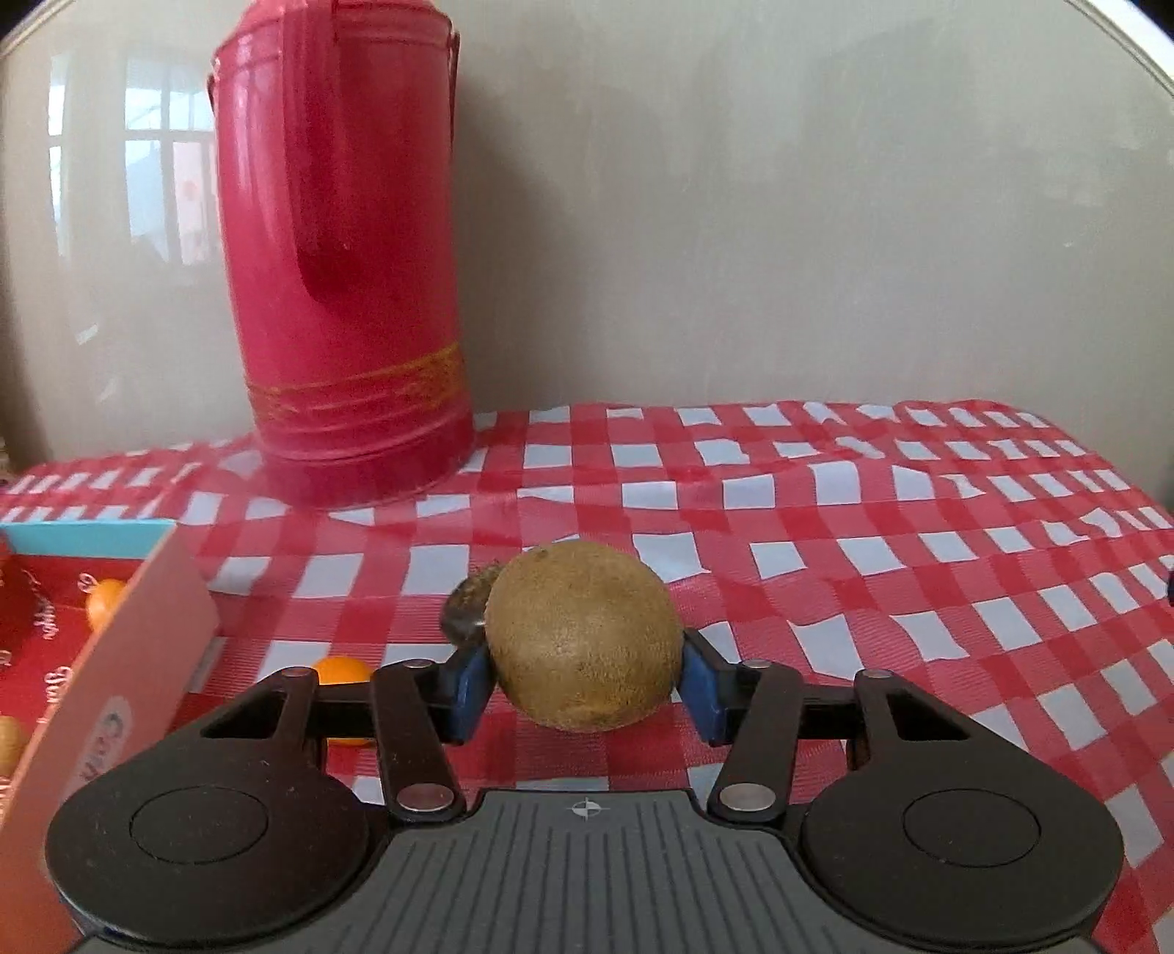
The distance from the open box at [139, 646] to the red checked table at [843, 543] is 32.6 cm.
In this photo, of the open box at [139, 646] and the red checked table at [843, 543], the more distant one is the red checked table.
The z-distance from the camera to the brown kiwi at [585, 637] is 11.5 cm.
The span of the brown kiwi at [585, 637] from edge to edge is 4.4 cm.
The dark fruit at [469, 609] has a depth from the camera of 20.1 cm.
